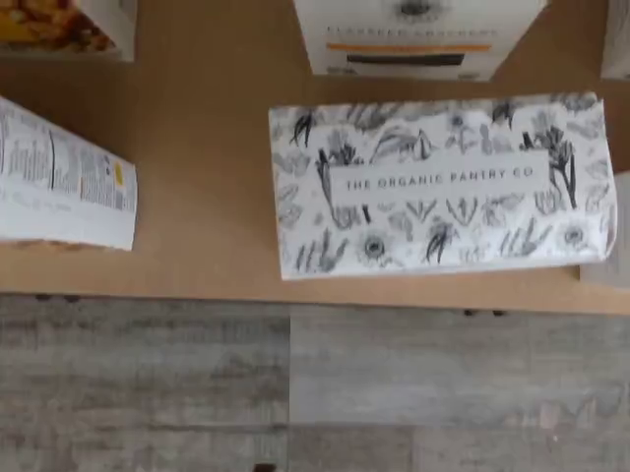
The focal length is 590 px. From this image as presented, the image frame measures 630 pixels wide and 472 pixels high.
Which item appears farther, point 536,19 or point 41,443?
point 41,443

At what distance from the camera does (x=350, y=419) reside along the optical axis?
46.8 centimetres

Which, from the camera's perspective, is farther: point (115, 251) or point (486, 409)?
point (486, 409)

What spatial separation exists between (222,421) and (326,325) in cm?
11.1

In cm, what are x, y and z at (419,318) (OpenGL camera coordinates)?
(7.6, -5.7, -47.0)

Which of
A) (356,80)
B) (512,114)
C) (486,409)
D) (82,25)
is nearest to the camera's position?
(512,114)

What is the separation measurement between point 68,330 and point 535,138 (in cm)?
40.3

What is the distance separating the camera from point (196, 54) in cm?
40.9

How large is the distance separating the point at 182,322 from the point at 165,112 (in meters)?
0.167

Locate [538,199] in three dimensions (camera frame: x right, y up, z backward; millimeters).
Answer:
(76, 17, -210)

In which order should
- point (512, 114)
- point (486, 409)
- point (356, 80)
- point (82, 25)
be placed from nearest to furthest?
1. point (512, 114)
2. point (82, 25)
3. point (356, 80)
4. point (486, 409)

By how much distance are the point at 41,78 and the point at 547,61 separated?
1.131 feet

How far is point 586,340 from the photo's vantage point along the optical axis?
463mm

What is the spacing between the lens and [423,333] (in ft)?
1.540

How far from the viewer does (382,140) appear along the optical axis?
21.4cm

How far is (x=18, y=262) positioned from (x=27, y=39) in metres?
0.145

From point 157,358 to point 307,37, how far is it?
0.280 meters

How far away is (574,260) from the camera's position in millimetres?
224

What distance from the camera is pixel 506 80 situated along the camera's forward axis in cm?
40.5

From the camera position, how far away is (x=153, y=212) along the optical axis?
405mm

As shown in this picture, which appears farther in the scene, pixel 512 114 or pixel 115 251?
pixel 115 251

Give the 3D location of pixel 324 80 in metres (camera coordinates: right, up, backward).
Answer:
(0.001, 0.113, -0.404)

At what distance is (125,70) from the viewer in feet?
1.343
